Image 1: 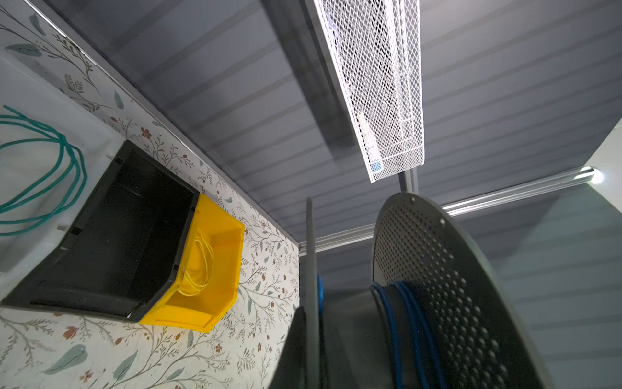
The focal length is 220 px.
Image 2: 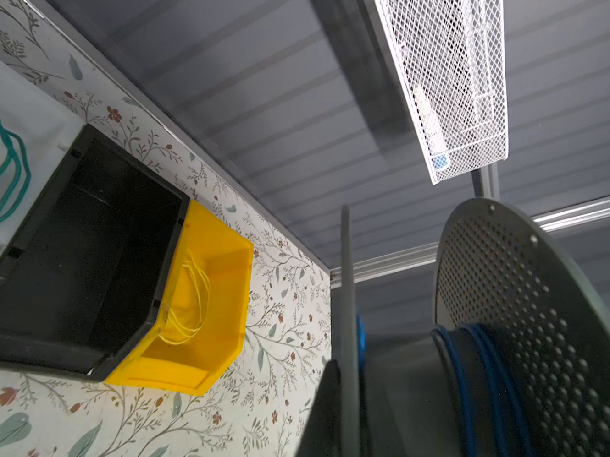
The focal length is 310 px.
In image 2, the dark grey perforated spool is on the right.
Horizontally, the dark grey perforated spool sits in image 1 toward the right.
